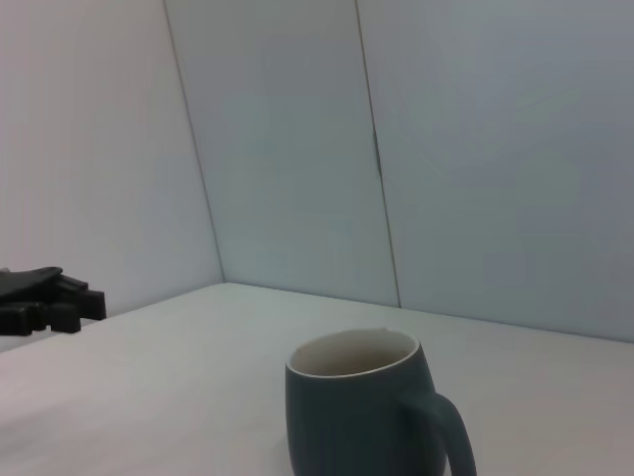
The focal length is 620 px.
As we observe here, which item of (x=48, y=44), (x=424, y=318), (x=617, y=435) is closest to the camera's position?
(x=617, y=435)

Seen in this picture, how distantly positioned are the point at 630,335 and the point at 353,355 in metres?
0.27

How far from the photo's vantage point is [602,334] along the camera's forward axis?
544 mm

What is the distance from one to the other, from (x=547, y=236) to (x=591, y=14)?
19.2 centimetres

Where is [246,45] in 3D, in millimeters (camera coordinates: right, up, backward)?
(-98, 267, -860)

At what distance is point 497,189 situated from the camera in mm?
596

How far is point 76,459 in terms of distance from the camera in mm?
494

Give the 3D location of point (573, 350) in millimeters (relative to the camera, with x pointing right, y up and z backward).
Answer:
(221, -97, -534)

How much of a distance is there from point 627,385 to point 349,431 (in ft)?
0.79

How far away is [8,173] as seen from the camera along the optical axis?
87.6 centimetres

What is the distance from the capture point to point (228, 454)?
46.3cm

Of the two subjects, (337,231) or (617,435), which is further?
(337,231)

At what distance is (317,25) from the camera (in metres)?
0.74

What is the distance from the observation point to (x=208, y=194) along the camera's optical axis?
3.429 feet

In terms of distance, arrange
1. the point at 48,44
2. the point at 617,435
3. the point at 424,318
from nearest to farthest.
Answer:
the point at 617,435 → the point at 424,318 → the point at 48,44

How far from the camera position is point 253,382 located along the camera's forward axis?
0.58 m

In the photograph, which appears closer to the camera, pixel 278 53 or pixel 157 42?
pixel 278 53

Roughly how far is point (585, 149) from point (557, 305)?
14.9 cm

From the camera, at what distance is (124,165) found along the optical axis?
984mm

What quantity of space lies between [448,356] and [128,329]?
46.8cm

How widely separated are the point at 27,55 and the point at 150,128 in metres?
0.20

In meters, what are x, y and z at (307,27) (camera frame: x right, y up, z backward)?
(-0.012, 0.256, -0.752)
